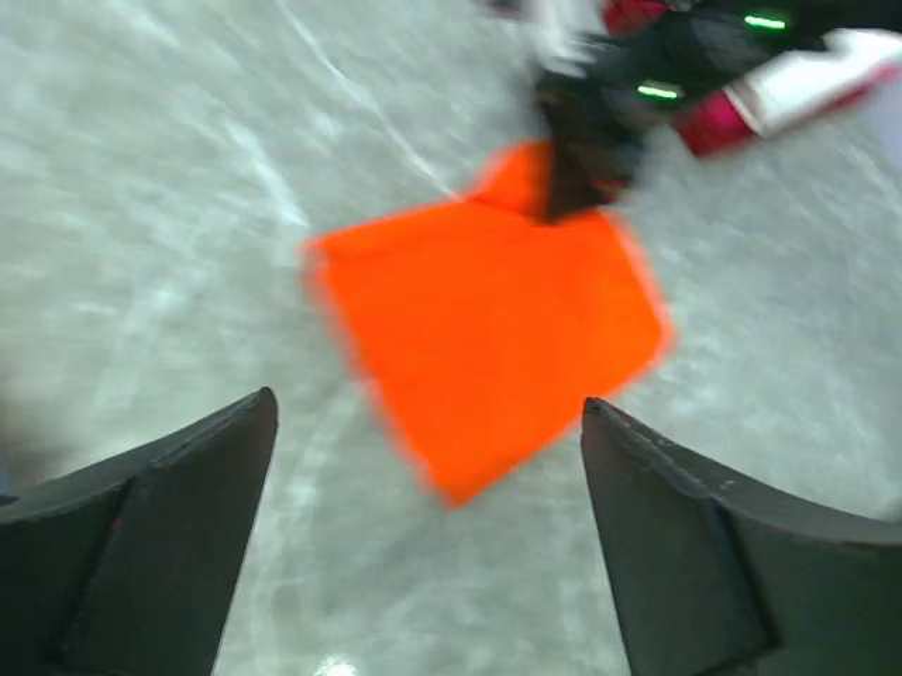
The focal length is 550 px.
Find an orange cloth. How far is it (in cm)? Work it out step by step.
Location: (484, 317)
Endpoints: (437, 204), (565, 430)
Size in the image = sqrt((565 - 437)^2 + (430 - 204)^2) = 260 px
Actual size ≈ 20.2 cm
Depth = focal length * actual size / size in the image = 550 * 20.2 / 260 = 42.7 cm
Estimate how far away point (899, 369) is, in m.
0.526
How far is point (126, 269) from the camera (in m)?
0.368
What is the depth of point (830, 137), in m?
0.598
